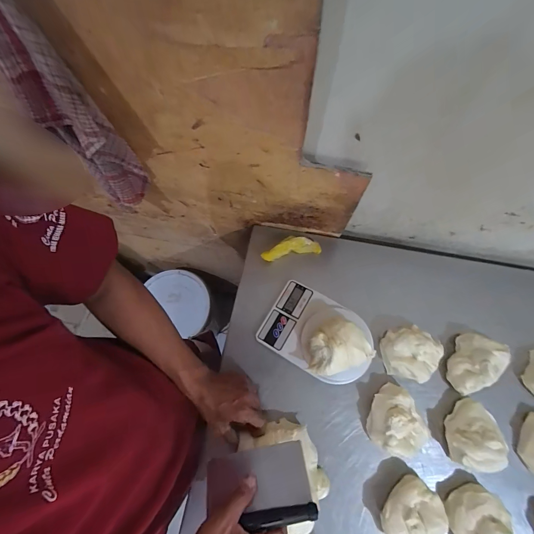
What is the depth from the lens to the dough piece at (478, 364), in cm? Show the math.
Edges: (446, 363), (510, 363)
Physical size across the view ≈ 12.0 cm
Size in the image = 510 - 446 = 64 px
Focal length ≈ 280 px
Distance from the camera = focal length * physical size / size in the image = 280 * 12.0 / 64 = 52.5 cm
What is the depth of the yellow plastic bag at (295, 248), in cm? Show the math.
Edges: (260, 255), (320, 246)
Physical size across the view ≈ 13.8 cm
Size in the image = sqrt((320 - 260)^2 + (255 - 246)^2) = 61 px
Distance from the camera = focal length * physical size / size in the image = 280 * 13.8 / 61 = 63.3 cm
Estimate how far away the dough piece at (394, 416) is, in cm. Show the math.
Edges: (373, 396), (427, 443)
Physical size across the view ≈ 12.6 cm
Size in the image = sqrt((427 - 373)^2 + (443 - 396)^2) = 72 px
Distance from the camera = focal length * physical size / size in the image = 280 * 12.6 / 72 = 49.0 cm
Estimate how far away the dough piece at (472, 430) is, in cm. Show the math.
Edges: (475, 400), (475, 471)
Physical size across the view ≈ 12.4 cm
Size in the image = 471 - 400 = 71 px
Distance from the camera = focal length * physical size / size in the image = 280 * 12.4 / 71 = 48.9 cm
